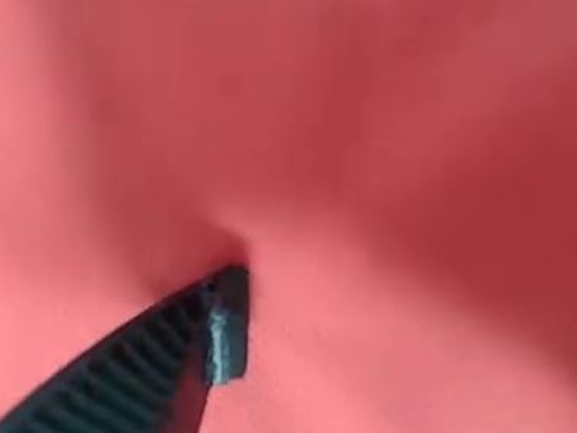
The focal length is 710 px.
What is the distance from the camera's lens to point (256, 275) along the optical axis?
127mm

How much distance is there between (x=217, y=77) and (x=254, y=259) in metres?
0.034

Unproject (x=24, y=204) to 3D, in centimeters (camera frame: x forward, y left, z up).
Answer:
(12.3, 4.6, 0.2)

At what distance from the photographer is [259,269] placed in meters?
0.127

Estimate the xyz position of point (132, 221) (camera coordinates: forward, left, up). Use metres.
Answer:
(0.125, 0.028, -0.001)

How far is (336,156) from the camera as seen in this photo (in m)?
0.115

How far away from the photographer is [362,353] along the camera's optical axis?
0.131 meters

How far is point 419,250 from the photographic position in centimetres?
11.9

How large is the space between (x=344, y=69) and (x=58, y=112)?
4.7 centimetres

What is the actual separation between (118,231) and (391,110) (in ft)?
0.172

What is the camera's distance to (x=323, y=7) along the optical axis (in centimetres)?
10.3

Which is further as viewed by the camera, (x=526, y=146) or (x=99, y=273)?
(x=99, y=273)

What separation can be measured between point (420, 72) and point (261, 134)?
0.090 feet

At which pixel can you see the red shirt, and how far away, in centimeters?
(394, 80), 10.7 centimeters

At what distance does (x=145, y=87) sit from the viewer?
0.113m

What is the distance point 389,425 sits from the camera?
13.9cm
